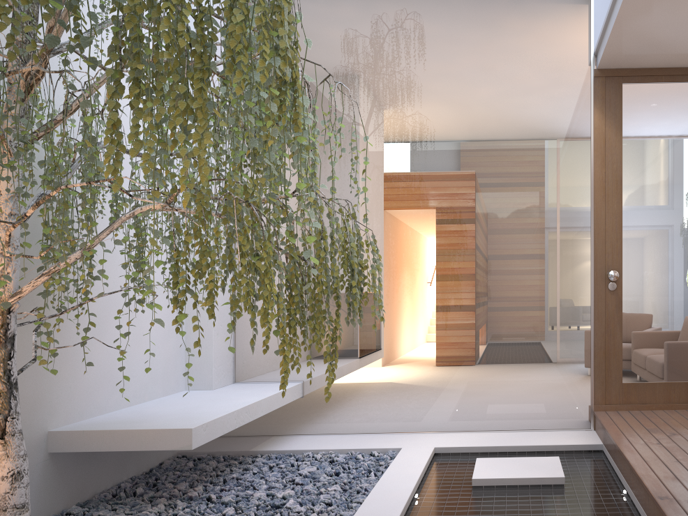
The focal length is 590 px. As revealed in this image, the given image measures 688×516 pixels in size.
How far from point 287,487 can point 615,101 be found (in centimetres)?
327

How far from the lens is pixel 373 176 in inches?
173

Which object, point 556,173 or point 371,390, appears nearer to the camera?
point 556,173

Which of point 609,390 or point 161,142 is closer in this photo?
point 161,142

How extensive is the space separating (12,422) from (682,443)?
9.68ft

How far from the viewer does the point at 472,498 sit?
2.85 metres

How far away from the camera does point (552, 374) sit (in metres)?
3.93

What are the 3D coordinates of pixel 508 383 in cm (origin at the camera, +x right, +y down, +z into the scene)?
(115, 90, 402)

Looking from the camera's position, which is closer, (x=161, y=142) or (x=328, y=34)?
(x=161, y=142)

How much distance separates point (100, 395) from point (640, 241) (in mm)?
3418

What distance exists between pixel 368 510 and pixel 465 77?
299 centimetres

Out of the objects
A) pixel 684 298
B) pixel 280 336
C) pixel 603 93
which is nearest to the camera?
pixel 280 336

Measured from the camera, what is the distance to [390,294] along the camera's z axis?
14.1 ft

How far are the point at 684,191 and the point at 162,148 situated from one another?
3.42 meters

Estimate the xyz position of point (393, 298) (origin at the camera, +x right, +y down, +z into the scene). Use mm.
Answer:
(357, 292, 4287)

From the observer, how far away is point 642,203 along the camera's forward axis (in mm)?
3835

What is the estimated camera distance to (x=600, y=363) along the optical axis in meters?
3.83

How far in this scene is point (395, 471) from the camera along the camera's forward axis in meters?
3.29

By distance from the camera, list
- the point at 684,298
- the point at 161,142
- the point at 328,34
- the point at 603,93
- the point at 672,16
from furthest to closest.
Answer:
the point at 328,34, the point at 603,93, the point at 684,298, the point at 672,16, the point at 161,142

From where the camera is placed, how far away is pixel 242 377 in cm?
455

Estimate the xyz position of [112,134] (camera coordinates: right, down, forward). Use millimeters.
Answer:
(-533, -291, 1642)

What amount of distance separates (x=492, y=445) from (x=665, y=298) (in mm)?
1594

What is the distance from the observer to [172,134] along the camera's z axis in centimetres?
183
